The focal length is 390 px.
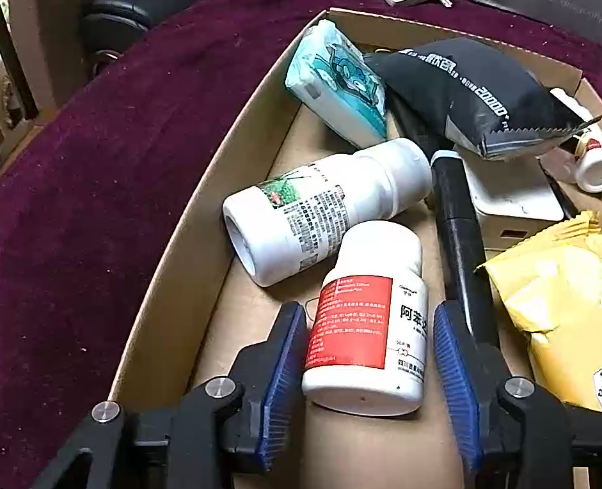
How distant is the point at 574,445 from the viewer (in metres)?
0.056

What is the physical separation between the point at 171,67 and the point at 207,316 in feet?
0.603

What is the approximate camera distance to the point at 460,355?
87 millimetres

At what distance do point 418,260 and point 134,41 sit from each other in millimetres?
1225

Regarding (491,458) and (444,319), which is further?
(444,319)

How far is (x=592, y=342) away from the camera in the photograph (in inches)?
3.71

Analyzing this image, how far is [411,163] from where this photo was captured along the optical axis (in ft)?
0.484

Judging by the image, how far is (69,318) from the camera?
0.429ft

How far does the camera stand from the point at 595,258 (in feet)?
0.353

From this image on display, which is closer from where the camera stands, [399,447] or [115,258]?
[399,447]

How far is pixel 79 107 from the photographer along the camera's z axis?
0.208 meters

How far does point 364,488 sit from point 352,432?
1.9 cm

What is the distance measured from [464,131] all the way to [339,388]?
0.110 meters

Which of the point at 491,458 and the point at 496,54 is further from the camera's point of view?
the point at 496,54

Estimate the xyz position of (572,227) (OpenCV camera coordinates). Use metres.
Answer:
(0.100, -0.005, 0.120)

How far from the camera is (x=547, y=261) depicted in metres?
0.110

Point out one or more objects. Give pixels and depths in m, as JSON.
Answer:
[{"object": "red label", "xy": [368, 325], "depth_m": 0.101}, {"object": "desk", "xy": [45, 229], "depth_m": 0.152}, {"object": "larger white bottle", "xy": [325, 203], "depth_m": 0.131}, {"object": "black pouch", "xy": [466, 88], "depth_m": 0.142}, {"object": "yellow cracker packet", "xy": [581, 312], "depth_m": 0.099}, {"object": "cardboard box", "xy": [184, 242], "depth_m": 0.118}]

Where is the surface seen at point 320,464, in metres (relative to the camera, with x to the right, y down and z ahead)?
(0.003, 0.068, 0.107)
